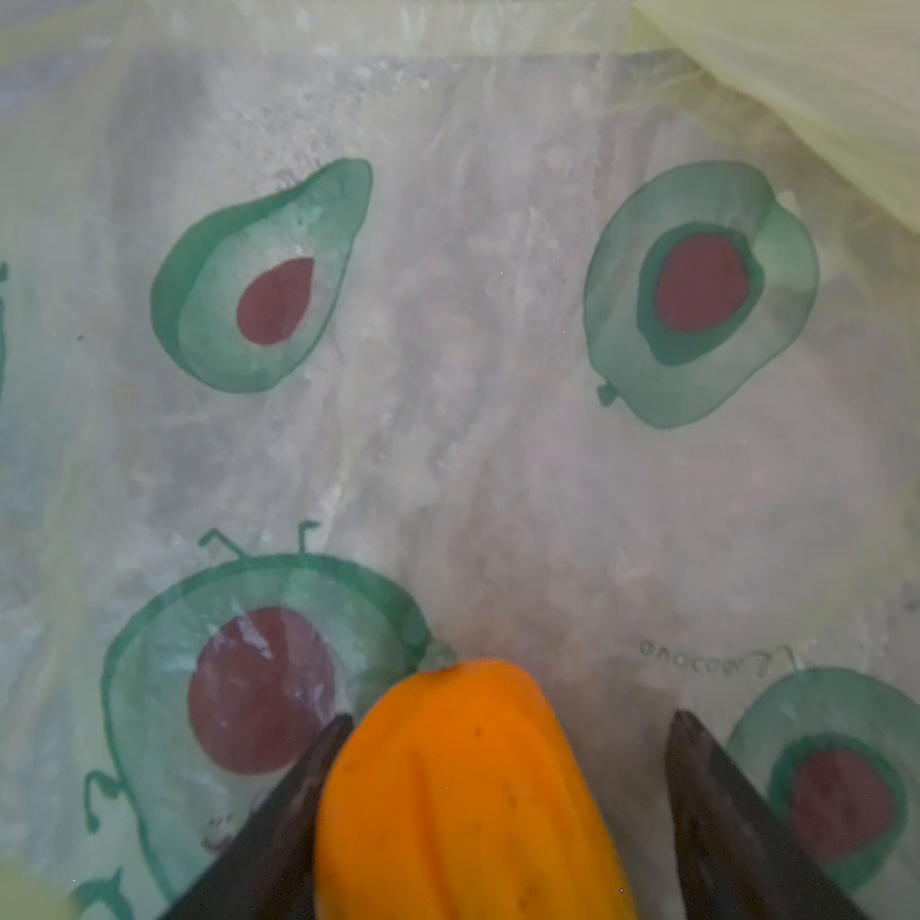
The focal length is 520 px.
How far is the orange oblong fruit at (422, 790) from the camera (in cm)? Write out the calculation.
True size ≈ 3.9 cm
Edges: (324, 790), (587, 790)
Apparent size = 587 − 324 = 263 px
Depth = focal length × true size / apparent size = 520 × 3.9 / 263 = 7.7 cm
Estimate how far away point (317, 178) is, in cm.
11.3
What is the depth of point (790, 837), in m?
0.065
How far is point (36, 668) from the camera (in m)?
0.101
